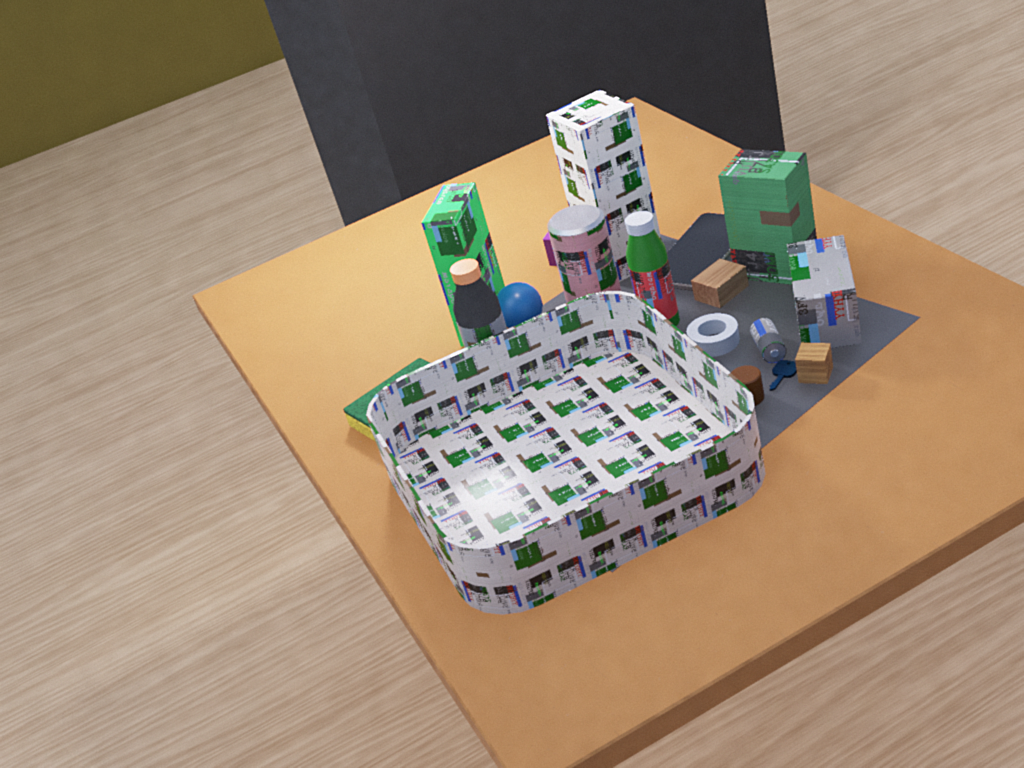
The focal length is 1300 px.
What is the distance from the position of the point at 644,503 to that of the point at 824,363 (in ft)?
0.91

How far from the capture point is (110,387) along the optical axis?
3063 mm

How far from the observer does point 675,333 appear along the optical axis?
1323mm

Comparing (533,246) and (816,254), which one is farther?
(533,246)

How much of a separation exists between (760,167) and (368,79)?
102.4 centimetres

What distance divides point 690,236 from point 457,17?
88.2 cm

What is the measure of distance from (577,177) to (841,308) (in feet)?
1.18

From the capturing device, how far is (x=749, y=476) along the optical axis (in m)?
1.20

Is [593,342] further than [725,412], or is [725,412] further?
[593,342]

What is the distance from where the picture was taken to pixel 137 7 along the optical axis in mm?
4421

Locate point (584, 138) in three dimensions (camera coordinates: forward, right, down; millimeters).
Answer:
(1469, 82, -277)

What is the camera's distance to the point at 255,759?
6.608ft

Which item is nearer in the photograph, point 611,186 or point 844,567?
point 844,567

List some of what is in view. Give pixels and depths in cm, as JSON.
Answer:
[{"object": "block", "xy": [720, 283], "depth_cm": 147.0}, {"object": "bin", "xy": [566, 447], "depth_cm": 133.6}]

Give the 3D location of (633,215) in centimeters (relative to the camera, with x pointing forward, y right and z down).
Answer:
(141.8, 13.2, -18.3)

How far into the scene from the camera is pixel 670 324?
1.33 metres

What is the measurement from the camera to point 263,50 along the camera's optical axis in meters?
4.66

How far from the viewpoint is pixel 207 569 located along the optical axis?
7.947 ft
